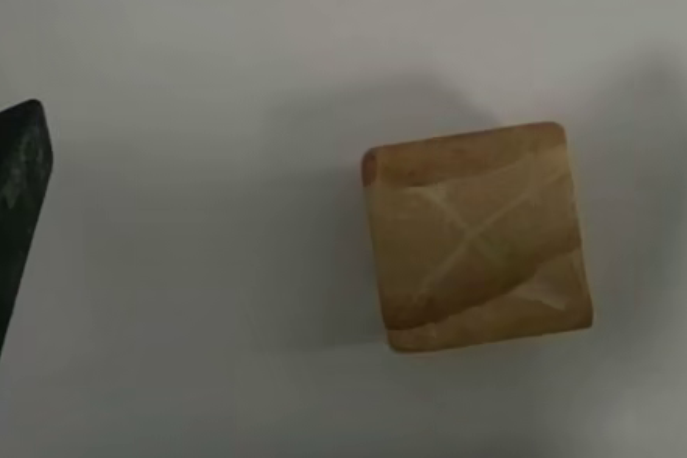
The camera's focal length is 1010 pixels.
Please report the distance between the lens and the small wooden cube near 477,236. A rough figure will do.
Around 5 in.
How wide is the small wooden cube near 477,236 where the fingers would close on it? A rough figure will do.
Around 1 in.
